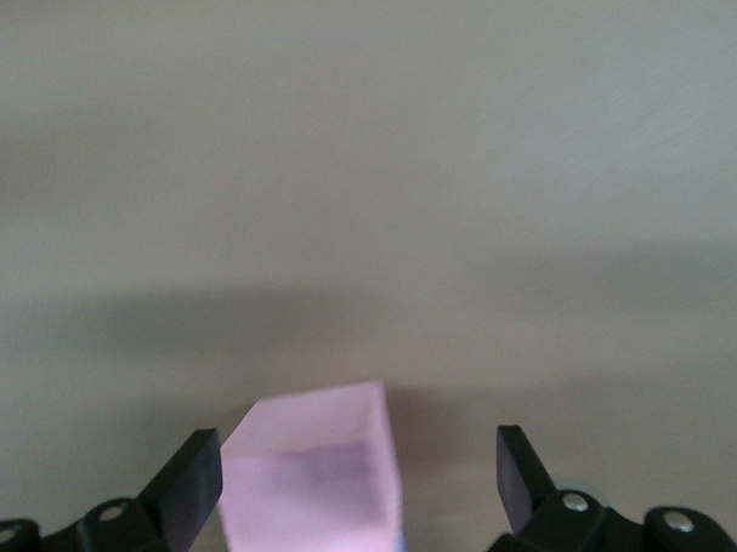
(1) Where in the image do you see a pale purple block, and how far from the camera (in mm)? Don't guess: give 'skip' if it isn't shown.
Solution: (x=310, y=467), 157mm
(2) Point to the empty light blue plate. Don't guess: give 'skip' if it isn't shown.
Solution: skip
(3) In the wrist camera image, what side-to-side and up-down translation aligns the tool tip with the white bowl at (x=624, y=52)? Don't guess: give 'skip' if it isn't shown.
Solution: skip
